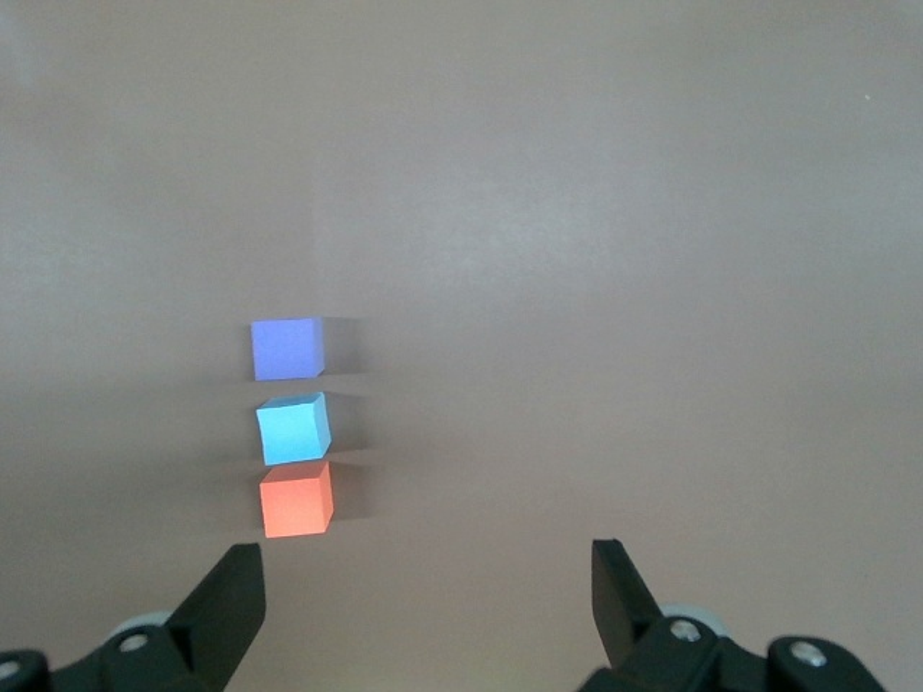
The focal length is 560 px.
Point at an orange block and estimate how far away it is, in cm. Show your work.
Location: (296, 496)
Opposite edges: (261, 503), (330, 495)
Span in pixels = √((330 - 261)² + (503 - 495)²) = 69 px
Actual span ≈ 7.0 cm
Depth = focal length × actual span / span in pixels = 560 × 7.0 / 69 = 56.8 cm
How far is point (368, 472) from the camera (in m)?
0.645
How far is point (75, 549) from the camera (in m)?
0.628
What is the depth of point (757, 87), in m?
0.622
